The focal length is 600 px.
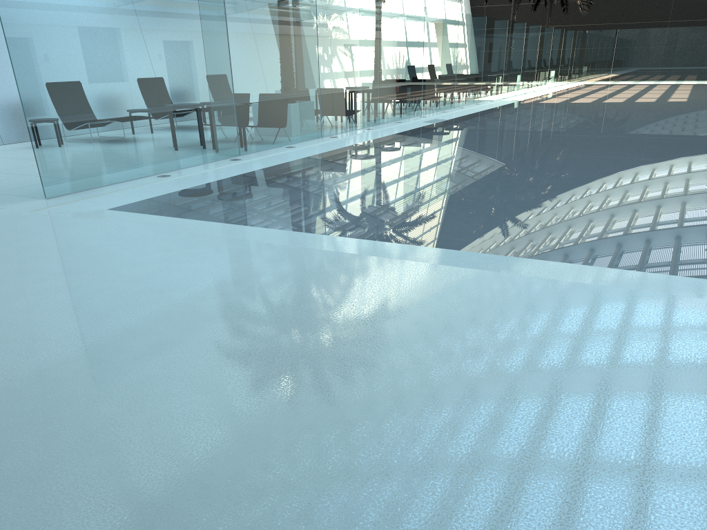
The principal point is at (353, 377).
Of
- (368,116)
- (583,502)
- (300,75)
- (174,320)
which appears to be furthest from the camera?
(368,116)

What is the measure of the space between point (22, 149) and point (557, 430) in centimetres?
1288

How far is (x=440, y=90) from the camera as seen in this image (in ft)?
59.2

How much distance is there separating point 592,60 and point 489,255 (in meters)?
36.7

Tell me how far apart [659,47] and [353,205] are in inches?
1383

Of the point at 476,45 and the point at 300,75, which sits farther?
the point at 476,45

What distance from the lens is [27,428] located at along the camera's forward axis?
2723mm

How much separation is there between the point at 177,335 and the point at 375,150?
8.55m

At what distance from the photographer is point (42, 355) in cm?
341

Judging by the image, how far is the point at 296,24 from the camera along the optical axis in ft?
36.6

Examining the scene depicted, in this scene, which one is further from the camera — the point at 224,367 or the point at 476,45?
the point at 476,45

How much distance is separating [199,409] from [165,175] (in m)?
6.97

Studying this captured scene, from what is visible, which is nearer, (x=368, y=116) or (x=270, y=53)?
(x=270, y=53)

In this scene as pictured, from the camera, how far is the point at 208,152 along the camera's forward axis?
32.0 ft

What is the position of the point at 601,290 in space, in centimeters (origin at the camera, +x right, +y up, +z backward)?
(172, 60, -417)

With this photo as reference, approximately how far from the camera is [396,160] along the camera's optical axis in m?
9.98

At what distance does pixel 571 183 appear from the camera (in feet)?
25.8

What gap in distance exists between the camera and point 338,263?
485 cm

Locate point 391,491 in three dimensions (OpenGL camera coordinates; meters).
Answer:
(0.14, -0.43, -2.28)

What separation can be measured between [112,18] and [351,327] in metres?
6.66

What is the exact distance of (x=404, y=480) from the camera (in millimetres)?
2334

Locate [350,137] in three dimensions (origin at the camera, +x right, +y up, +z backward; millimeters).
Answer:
(-66, 5096, -12813)

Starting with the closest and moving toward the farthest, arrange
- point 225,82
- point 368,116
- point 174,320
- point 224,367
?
point 224,367 → point 174,320 → point 225,82 → point 368,116
